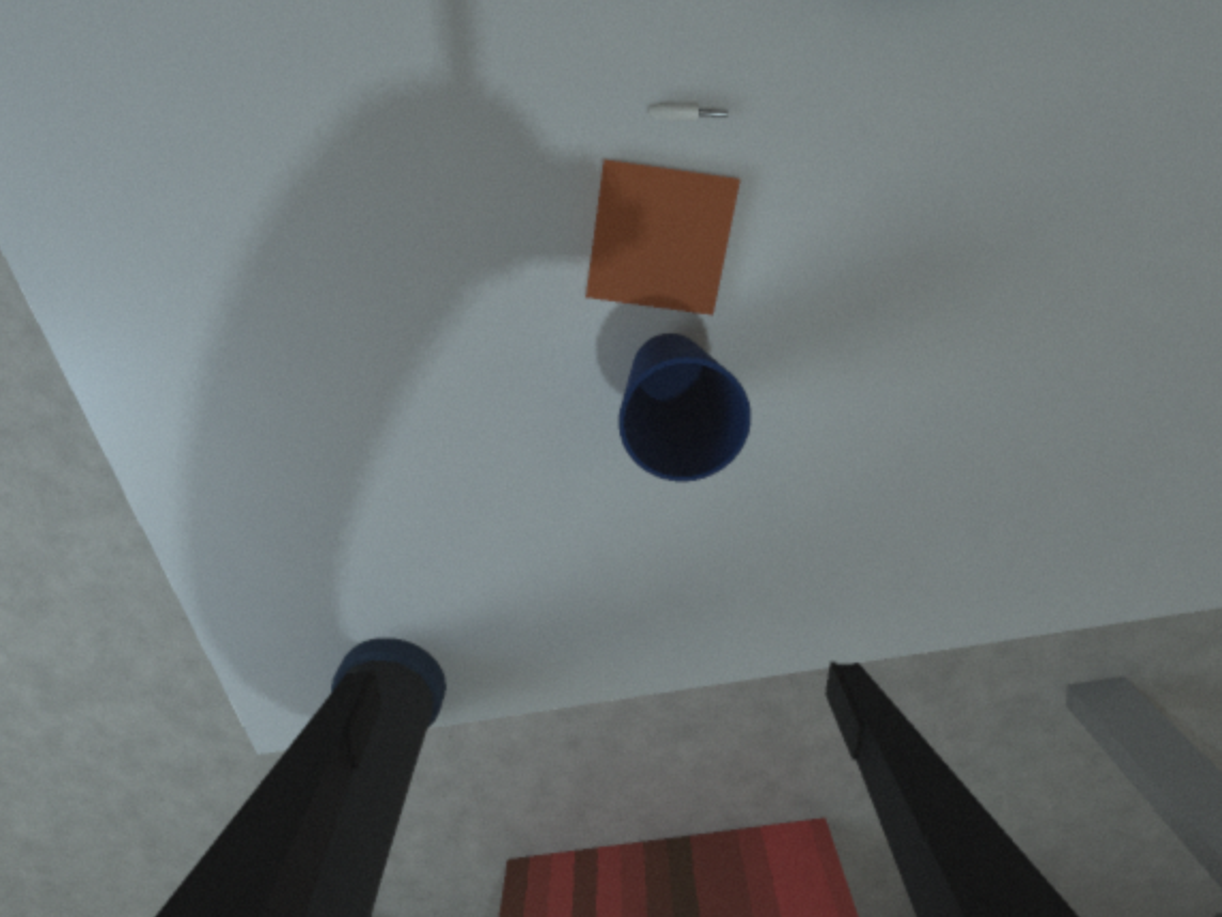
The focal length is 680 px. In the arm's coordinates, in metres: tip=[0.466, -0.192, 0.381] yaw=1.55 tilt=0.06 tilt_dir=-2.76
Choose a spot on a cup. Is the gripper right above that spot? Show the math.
Cup: at (682, 411)
Spot straight below the gripper: (606, 330)
Error right in the image ≈ 0.050 m
Error up in the image ≈ -0.051 m
Image right, in the arm's axes = (cos(yaw), sin(yaw)) = (cos(1.55), sin(1.55)) = (0.021, 1.000)
Image up, in the arm's axes = (-sin(yaw), cos(yaw)) = (-1.000, 0.021)
Move = error right × image right + error up × image up = 0.050 × (0.021, 1.000) + (-0.051) × (-1.000, 0.021) = (0.052, 0.049) m
Goal = tip + move = (0.466, -0.192) + (0.052, 0.049) = (0.518, -0.143) m
Distance to move = √(0.052² + 0.049²) = 0.071 m
Lined up (within 0.02 m)? 0.071 ≥ 0.02, so no
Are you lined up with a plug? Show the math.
Plug: at (684, 112)
Spot straight below the gripper: (606, 330)
Error right in the image ≈ 0.048 m
Error up in the image ≈ 0.130 m
Image right, in the arm's axes = (cos(yaw), sin(yaw)) = (cos(1.55), sin(1.55)) = (0.021, 1.000)
Image up, in the arm's axes = (-sin(yaw), cos(yaw)) = (-1.000, 0.021)
Move = error right × image right + error up × image up = 0.048 × (0.021, 1.000) + 0.130 × (-1.000, 0.021) = (-0.129, 0.051) m
Goal = tip + move = (0.466, -0.192) + (-0.129, 0.051) = (0.337, -0.141) m
Distance to move = √((-0.129)² + 0.051²) = 0.139 m
Lined up (within 0.02 m)? 0.139 ≥ 0.02, so no
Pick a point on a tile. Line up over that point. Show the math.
Tile: at (661, 236)
Spot straight below the gripper: (606, 330)
Error right in the image ≈ 0.035 m
Error up in the image ≈ 0.061 m
Image right, in the arm's axes = (cos(yaw), sin(yaw)) = (cos(1.55), sin(1.55)) = (0.021, 1.000)
Image up, in the arm's axes = (-sin(yaw), cos(yaw)) = (-1.000, 0.021)
Move = error right × image right + error up × image up = 0.035 × (0.021, 1.000) + 0.061 × (-1.000, 0.021) = (-0.060, 0.036) m
Goal = tip + move = (0.466, -0.192) + (-0.060, 0.036) = (0.406, -0.156) m
Distance to move = √((-0.060)² + 0.036²) = 0.070 m
Lined up to begin with (within 0.02 m)? 0.070 ≥ 0.02, so no
